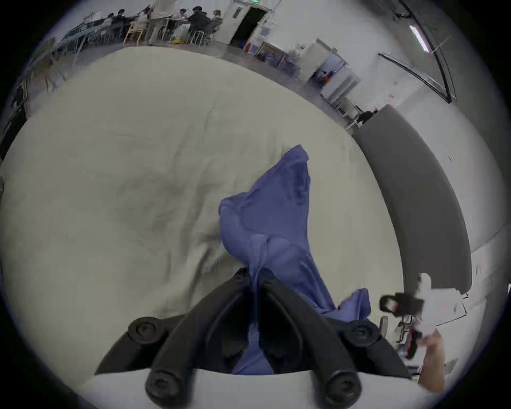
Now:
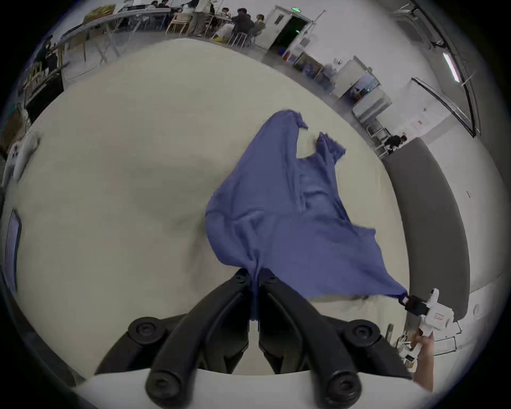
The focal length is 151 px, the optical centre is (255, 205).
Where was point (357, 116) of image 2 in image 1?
[326, 97]
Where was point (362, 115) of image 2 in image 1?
[331, 96]
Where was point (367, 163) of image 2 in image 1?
[332, 139]
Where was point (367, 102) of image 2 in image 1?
[335, 83]
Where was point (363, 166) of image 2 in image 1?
[326, 143]
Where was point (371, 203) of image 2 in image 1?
[338, 184]
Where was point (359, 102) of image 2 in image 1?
[327, 84]
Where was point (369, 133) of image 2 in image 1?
[340, 112]
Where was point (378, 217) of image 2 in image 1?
[350, 199]
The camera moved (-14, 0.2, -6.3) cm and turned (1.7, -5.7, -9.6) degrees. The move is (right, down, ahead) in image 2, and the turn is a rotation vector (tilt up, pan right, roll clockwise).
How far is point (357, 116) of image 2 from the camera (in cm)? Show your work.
Same point in image 1: (326, 97)
Lens distortion: too large to triangulate
Depth by eye: about 455.0 cm
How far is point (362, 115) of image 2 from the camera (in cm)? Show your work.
Same point in image 1: (331, 96)
Lens distortion: too large to triangulate
Depth by eye: about 437.5 cm
